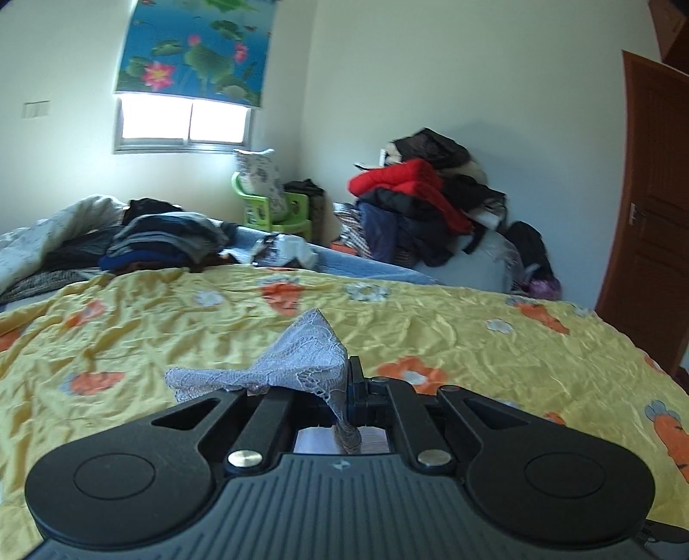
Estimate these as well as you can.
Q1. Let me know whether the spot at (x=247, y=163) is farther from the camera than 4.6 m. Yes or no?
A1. no

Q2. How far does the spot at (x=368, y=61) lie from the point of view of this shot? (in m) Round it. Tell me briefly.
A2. Roughly 2.2 m.

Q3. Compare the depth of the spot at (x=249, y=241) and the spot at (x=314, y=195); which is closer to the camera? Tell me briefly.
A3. That would be the spot at (x=249, y=241).

